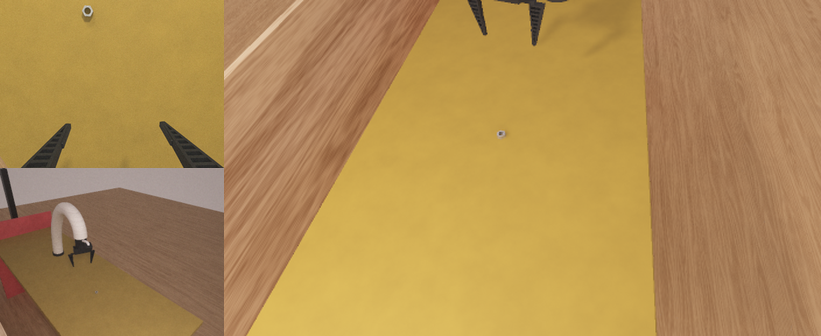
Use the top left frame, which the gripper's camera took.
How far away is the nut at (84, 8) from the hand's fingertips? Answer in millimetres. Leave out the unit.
193
